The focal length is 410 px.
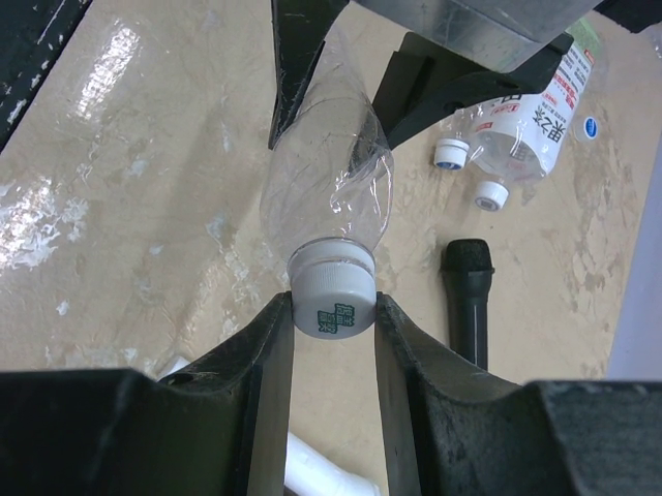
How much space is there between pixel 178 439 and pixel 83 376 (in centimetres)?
1.1

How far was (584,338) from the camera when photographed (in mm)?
539

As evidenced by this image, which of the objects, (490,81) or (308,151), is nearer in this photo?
(490,81)

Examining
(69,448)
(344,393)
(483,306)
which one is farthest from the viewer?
(483,306)

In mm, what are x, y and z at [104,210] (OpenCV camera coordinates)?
(-163, -31, 282)

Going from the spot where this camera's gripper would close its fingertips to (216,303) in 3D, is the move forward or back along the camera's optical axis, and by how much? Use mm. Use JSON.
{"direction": "forward", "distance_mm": 167}

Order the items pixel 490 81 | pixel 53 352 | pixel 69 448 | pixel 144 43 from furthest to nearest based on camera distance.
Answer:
pixel 144 43
pixel 53 352
pixel 490 81
pixel 69 448

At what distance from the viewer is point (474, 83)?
0.464 ft

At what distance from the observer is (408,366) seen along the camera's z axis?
81mm

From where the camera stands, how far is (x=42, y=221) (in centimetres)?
26.5

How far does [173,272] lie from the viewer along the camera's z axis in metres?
0.302

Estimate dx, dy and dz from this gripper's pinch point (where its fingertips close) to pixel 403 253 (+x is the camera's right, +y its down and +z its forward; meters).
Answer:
(0.065, -0.019, 0.251)

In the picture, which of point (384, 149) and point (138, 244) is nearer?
point (384, 149)

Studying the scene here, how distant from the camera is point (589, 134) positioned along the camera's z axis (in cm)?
52.3

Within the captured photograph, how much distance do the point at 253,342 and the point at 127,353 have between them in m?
0.238

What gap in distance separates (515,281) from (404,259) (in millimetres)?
163

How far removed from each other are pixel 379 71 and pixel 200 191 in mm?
207

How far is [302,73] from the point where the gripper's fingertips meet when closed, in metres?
0.089

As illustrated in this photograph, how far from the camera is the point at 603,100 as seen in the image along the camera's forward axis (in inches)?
22.18

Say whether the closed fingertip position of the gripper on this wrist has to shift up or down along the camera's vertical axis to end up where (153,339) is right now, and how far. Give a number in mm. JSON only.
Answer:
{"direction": "down", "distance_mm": 44}

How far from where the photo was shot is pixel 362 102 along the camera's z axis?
0.176m

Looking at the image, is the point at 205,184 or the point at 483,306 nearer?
the point at 205,184

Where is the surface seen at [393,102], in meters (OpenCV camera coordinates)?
(0.025, -0.069, 0.184)

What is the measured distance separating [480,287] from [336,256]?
28.7cm

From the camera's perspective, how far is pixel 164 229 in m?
0.300

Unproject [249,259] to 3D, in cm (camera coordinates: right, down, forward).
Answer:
(-7.2, 0.4, 32.9)

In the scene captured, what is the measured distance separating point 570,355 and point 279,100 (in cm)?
51.7
